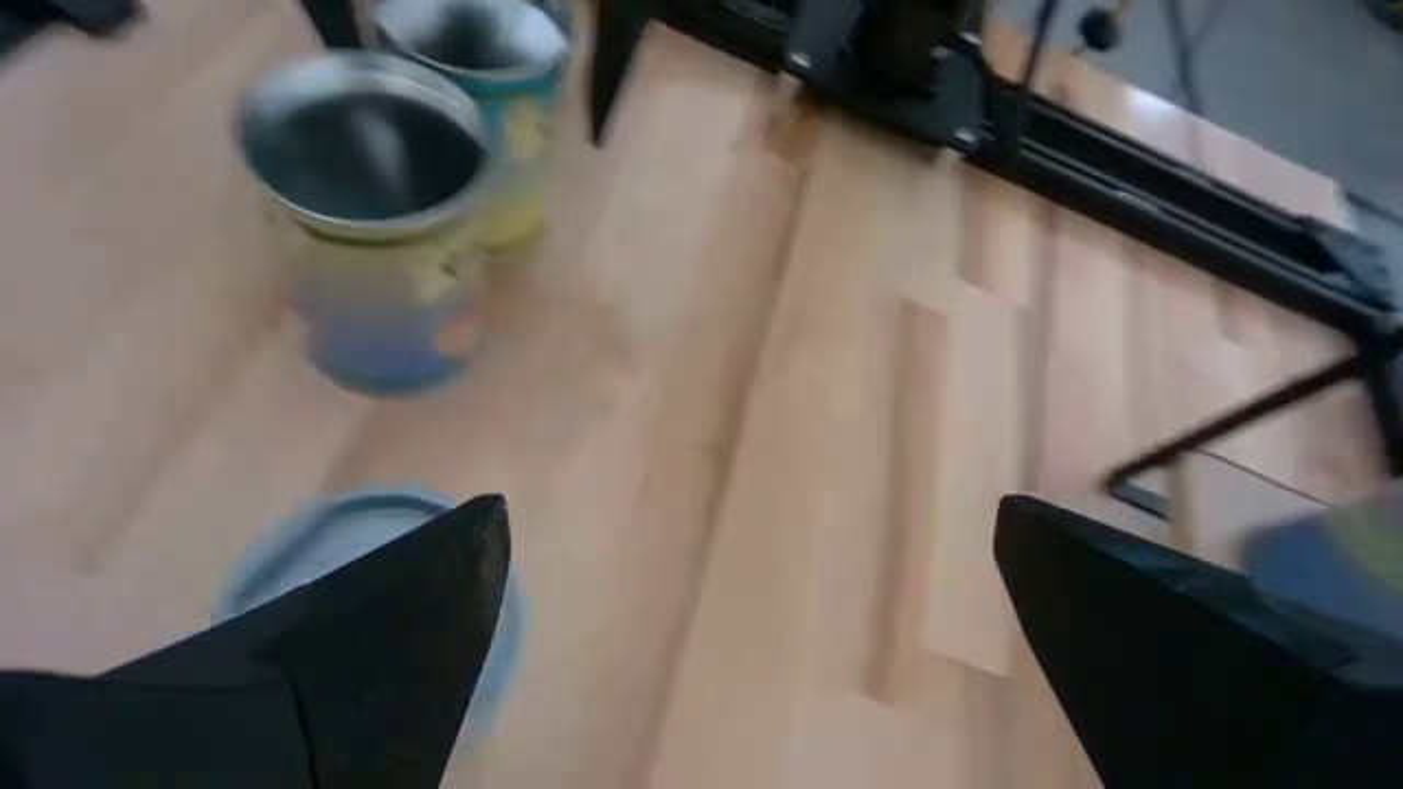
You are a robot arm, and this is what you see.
So how long's the can @ [362, 132], in centimeters?
Answer:
~11.3 cm
Not the length, the width: how wide is the can @ [362, 132], in centimeters?
Answer:
~6.0 cm
What's the distance to the can @ [362, 132] from the camera position, in centimeters?
Answer:
~20.7 cm
